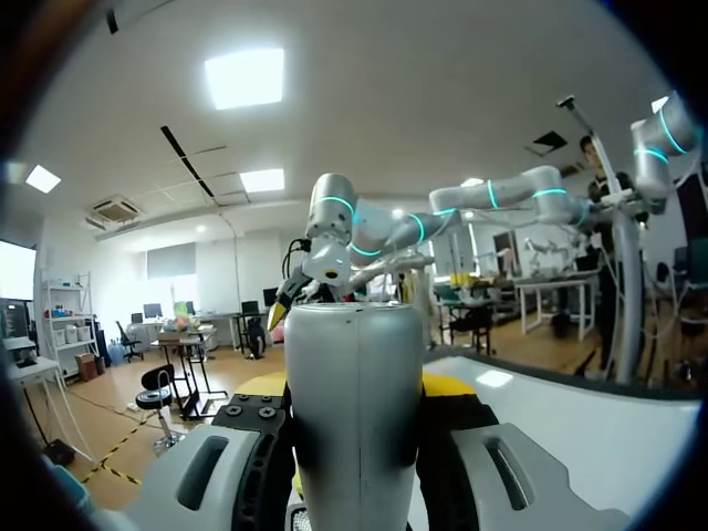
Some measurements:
Question: What is the depth value of the point at <314, 129>?
Answer: ~206.1 cm

Question: What is the depth value of the probe seen at <355, 387>?
Answer: ~6.7 cm

Question: What is the depth value of the point at <352, 396>?
Answer: ~6.7 cm

Question: What is the depth value of the point at <457, 407>?
Answer: ~6.8 cm

Question: What is the depth value of the point at <407, 148>?
Answer: ~262.7 cm

